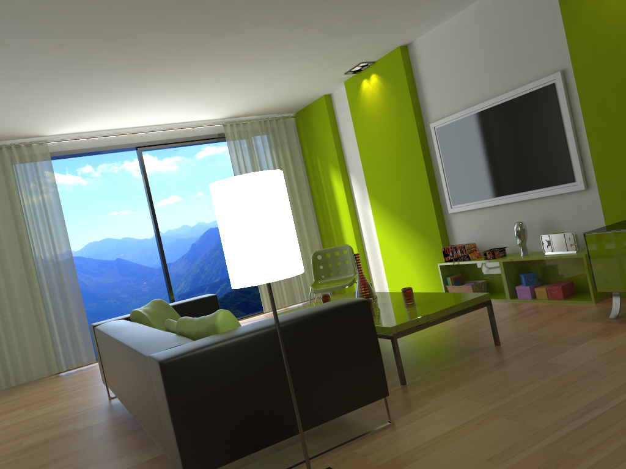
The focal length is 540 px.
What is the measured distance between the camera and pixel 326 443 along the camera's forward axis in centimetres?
254

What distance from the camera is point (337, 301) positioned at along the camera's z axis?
2639 mm

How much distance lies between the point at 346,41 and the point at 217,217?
11.8 ft

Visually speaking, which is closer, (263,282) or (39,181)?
(263,282)

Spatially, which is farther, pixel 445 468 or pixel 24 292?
pixel 24 292

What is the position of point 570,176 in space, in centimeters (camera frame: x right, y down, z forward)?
(203, -46, 427)

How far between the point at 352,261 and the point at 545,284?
182cm

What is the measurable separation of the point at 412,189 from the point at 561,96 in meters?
1.93

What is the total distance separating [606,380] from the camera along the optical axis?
8.45ft

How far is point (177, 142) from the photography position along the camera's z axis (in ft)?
22.8

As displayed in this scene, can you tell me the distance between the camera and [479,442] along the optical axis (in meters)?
2.22

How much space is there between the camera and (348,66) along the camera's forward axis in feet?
19.5

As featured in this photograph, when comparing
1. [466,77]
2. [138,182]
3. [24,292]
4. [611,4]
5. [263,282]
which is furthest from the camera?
[138,182]

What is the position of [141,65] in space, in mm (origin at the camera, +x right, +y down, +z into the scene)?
(-1436, -1421, 4540)

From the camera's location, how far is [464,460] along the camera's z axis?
209 cm

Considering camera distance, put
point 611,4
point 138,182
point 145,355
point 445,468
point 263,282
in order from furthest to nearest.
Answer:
point 138,182 → point 611,4 → point 145,355 → point 445,468 → point 263,282

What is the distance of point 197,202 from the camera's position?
13053mm

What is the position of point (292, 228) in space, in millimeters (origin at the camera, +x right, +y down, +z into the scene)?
(-76, -24, 2016)

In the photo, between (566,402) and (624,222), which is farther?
(624,222)

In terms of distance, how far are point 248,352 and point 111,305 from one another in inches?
429

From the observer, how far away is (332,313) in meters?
2.47

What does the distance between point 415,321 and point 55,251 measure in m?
4.50

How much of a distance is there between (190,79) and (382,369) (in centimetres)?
369
